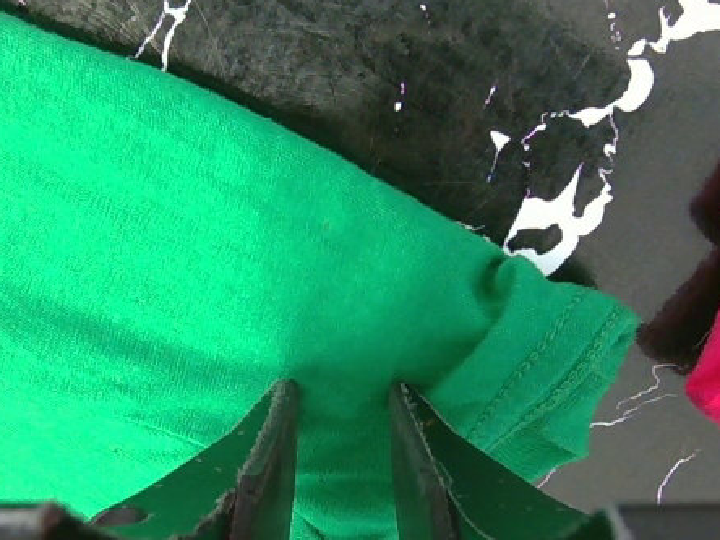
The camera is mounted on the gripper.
Along the camera's viewing axis, point [587, 373] is 13.7 centimetres out.
As far as I can tell, point [279, 498] is 11.0 centimetres from the camera.
The distance between the camera and point [208, 278] comes out to 14.2 centimetres.
From point [587, 373] to point [208, 278] it is 8.6 centimetres.
The distance between the lens and point [581, 300] is 13.5 centimetres.
Seen from the camera, point [239, 318] lies at a depth of 14.4 centimetres.
